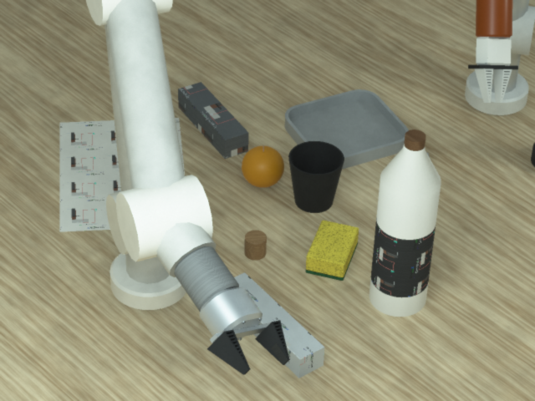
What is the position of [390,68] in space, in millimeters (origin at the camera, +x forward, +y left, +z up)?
(2806, -230, 247)

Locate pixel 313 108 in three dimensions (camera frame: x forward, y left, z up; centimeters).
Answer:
(268.1, -8.1, 16.5)

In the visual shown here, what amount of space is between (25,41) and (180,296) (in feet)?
2.558

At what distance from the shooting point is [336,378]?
2.183 meters

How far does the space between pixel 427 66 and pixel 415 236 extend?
2.305ft

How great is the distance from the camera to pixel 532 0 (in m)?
3.005

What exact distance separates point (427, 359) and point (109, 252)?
53.5cm

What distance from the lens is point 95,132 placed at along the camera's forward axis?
2.627 meters

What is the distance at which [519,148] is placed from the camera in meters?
2.624

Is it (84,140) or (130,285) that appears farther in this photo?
(84,140)

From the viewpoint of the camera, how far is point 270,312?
2.229 m

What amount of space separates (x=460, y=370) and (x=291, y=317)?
259mm

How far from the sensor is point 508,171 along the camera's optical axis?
2.572 metres

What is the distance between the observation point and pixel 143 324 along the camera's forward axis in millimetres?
2259

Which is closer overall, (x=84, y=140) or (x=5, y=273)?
(x=5, y=273)

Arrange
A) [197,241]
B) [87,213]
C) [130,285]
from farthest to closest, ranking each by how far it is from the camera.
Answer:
1. [87,213]
2. [130,285]
3. [197,241]

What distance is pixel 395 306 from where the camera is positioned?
2.273m

